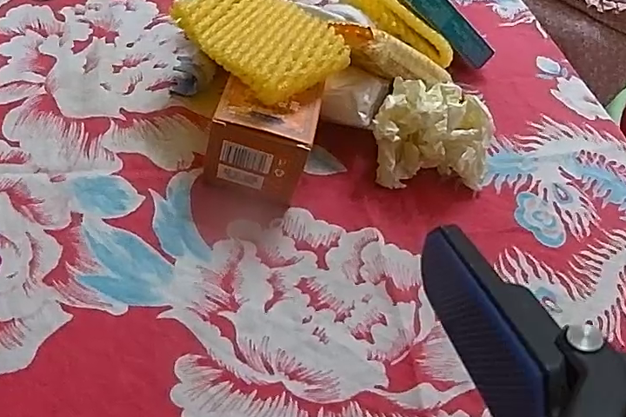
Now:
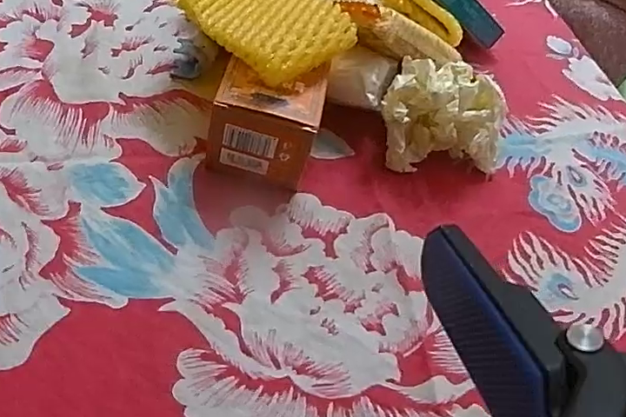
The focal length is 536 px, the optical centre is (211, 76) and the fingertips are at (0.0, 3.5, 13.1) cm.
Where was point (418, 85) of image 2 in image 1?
[409, 105]
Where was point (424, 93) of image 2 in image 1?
[414, 112]
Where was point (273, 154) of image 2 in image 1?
[269, 170]
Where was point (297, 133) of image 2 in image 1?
[292, 150]
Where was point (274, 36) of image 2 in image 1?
[271, 57]
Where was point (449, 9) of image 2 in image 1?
[441, 30]
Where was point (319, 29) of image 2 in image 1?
[314, 51]
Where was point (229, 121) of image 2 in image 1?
[226, 137]
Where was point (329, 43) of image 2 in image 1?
[324, 65]
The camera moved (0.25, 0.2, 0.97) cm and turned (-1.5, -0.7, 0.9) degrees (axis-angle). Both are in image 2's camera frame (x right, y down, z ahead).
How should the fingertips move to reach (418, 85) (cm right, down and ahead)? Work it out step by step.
In image 1: (409, 105)
Lens distortion: small
With the camera's turn undone = (409, 105) rotated by (1.5, 0.7, -0.9) degrees = (417, 88)
Parallax in y = 88 − 85 = 3 px, too small to triangulate
Estimated depth ≈ 23.1 cm
Right of the camera ≈ 9.4 cm
Down from the camera ≈ 0.4 cm
From the fingertips = (right, down, depth) − fingertips = (9.4, 0.4, 23.1) − (0.0, 3.5, 13.1) = (9.4, -3.1, 10.0) cm
If I closed now, would that point be between the fingertips? no
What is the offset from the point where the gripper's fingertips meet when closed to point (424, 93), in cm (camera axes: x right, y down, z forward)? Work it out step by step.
In image 1: (414, 112)
Lens distortion: small
With the camera's turn undone = (414, 112) rotated by (1.5, 0.7, -0.9) degrees = (422, 95)
Parallax in x = 422 − 424 = -2 px, too small to triangulate
Estimated depth ≈ 23.1 cm
Right of the camera ≈ 9.7 cm
Down from the camera ≈ 0.8 cm
From the fingertips = (right, down, depth) − fingertips = (9.7, 0.8, 23.1) − (0.0, 3.5, 13.1) = (9.7, -2.7, 10.0) cm
If I closed now, would that point be between the fingertips? no
